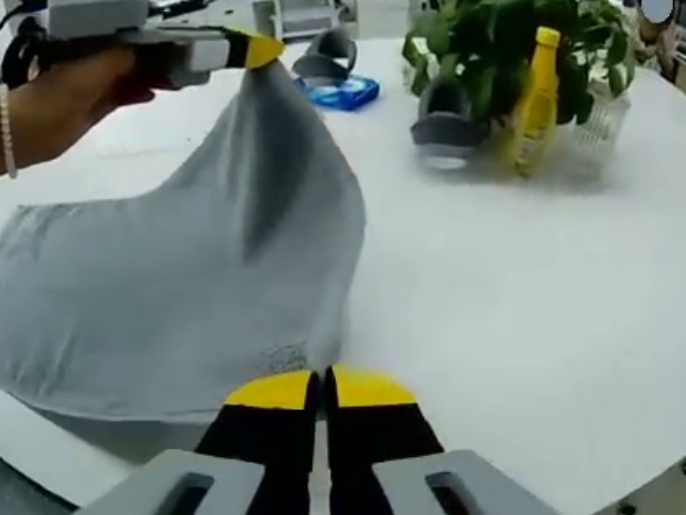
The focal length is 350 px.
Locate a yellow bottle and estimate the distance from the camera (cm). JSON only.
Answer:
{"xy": [532, 94], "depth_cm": 35.4}

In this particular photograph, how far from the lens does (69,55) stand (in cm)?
13.1

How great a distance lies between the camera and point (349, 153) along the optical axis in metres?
0.505

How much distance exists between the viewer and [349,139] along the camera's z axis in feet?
1.752

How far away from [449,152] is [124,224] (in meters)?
0.457

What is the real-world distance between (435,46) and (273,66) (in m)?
0.347

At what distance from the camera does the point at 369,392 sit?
3.79 inches

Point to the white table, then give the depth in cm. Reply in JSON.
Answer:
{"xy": [556, 292], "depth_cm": 32.3}

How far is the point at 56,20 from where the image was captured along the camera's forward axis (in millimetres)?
107

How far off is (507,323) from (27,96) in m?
0.413

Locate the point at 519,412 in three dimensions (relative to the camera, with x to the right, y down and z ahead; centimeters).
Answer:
(15.2, 13.6, 25.1)

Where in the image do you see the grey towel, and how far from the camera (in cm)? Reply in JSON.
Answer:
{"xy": [170, 267], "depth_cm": 35.1}

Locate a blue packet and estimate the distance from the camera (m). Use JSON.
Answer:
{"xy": [346, 91], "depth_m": 0.587}

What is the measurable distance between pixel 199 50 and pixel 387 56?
0.779 meters

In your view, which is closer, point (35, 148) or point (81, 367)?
point (35, 148)

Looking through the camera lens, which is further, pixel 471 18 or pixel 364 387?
pixel 471 18

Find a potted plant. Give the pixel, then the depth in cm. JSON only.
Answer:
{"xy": [499, 20], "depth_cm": 32.7}

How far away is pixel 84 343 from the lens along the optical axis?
28.6 centimetres

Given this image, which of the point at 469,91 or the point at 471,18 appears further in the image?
the point at 469,91

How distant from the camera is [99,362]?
10.73 inches

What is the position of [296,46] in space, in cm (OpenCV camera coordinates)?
(-13.3, -65.0, 93.1)

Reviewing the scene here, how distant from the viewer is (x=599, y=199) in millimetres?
410
